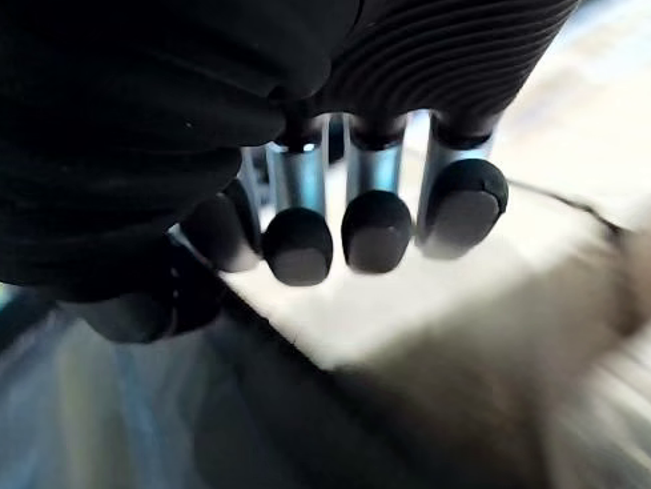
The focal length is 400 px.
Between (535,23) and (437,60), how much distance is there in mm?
16

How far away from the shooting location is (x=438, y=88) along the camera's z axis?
0.08 metres

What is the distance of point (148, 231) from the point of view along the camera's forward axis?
0.07 m

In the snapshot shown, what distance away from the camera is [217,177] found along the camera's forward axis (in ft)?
0.22

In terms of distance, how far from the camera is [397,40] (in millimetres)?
68

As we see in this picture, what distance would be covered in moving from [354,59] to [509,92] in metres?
0.04

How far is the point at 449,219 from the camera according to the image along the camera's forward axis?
111 mm

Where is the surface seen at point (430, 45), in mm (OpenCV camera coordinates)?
(17, -32, 69)

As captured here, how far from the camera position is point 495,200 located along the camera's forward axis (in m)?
0.10

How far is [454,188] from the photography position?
10.5 centimetres

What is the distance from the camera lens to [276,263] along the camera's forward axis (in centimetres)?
11.4

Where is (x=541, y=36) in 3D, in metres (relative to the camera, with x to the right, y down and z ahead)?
(0.037, -0.035, 0.073)

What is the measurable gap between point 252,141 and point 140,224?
2.3 cm

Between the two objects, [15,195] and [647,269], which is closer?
[15,195]

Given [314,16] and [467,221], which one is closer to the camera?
[314,16]

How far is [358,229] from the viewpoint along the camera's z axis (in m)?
0.12

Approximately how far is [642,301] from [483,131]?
88mm

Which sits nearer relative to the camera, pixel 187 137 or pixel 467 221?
pixel 187 137

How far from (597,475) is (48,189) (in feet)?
0.48

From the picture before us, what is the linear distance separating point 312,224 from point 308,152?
0.02m

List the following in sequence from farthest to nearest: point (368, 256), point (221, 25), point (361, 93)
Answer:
1. point (368, 256)
2. point (361, 93)
3. point (221, 25)

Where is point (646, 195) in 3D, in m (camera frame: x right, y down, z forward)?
(0.121, -0.018, 0.158)

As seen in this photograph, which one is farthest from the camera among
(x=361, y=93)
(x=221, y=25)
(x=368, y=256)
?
(x=368, y=256)
